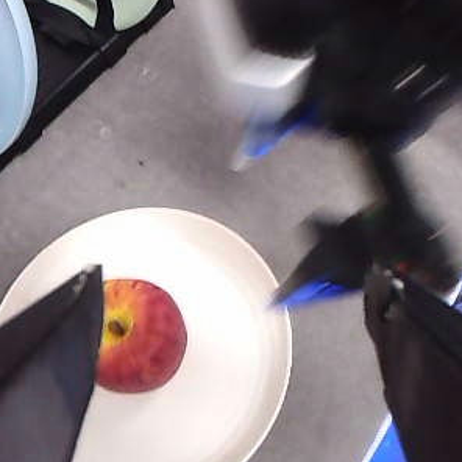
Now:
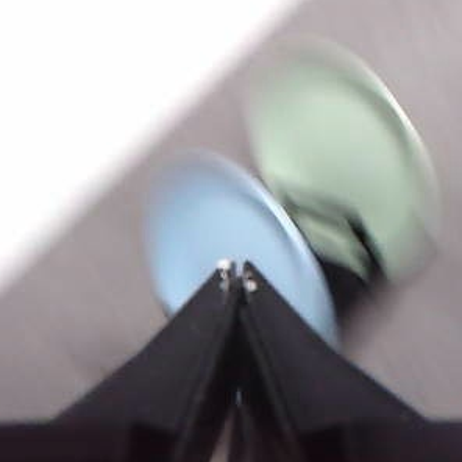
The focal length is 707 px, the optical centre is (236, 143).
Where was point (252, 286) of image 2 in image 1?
on the gripper
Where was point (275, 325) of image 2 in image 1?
on the gripper
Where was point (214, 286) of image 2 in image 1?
on the gripper
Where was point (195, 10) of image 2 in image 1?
out of view
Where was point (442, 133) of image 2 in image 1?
out of view
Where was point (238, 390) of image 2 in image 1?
on the gripper
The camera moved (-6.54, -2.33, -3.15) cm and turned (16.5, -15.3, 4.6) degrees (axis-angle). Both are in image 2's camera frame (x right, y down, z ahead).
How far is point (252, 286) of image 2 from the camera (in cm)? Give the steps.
In image 1: it moves with the camera, so can't triangulate
Depth by eye ≈ 12.2 cm
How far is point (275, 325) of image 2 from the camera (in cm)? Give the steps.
In image 1: it moves with the camera, so can't triangulate
Depth by eye ≈ 10.4 cm
